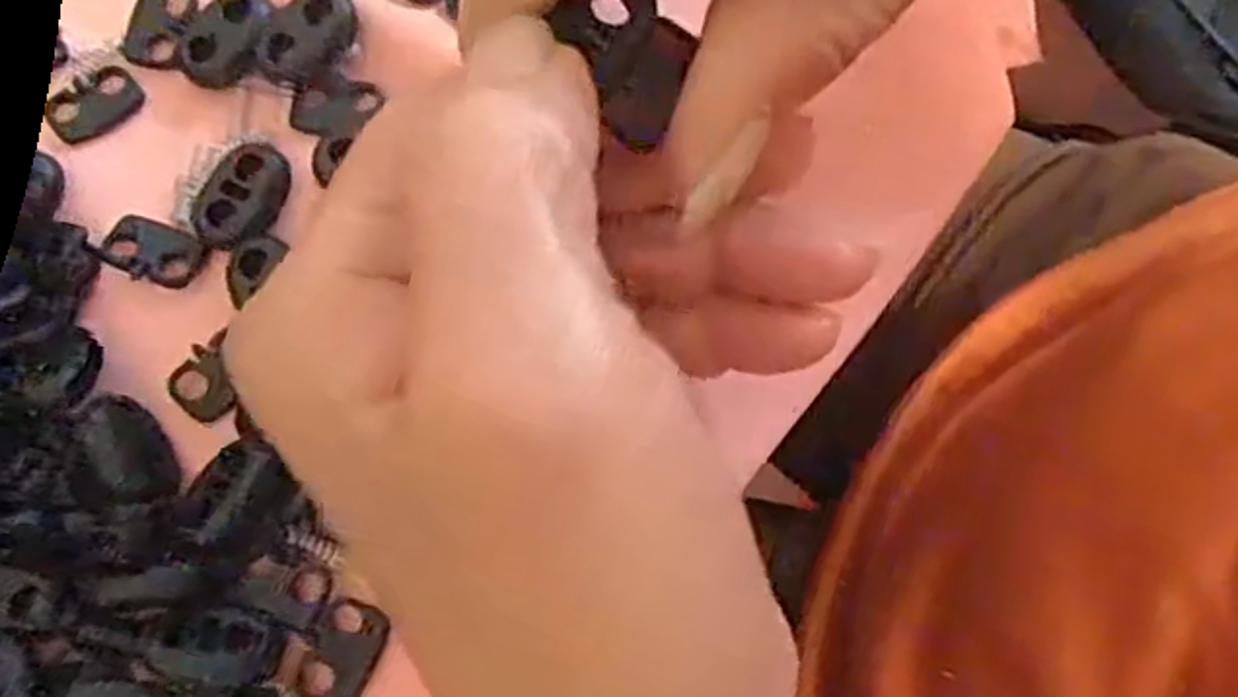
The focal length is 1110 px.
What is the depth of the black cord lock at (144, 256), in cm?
20.8
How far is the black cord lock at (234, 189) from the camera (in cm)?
21.1
